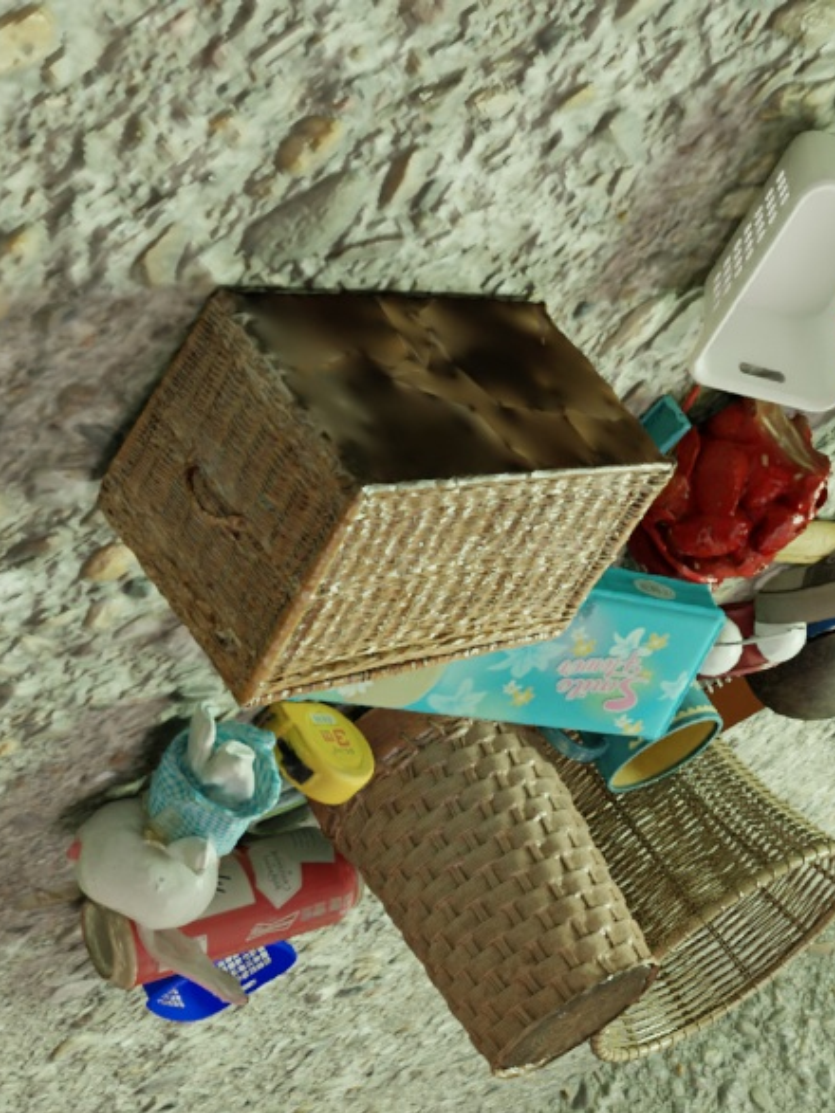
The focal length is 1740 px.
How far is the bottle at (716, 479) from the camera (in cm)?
94.3
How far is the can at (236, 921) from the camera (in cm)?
109.2
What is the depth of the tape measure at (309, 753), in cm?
98.9
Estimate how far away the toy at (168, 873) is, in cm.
94.4
